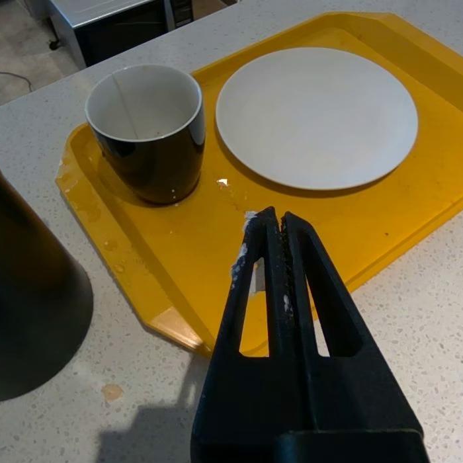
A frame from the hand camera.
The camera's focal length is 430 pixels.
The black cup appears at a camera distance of 389 mm.
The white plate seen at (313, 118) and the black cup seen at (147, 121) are 173 mm apart.
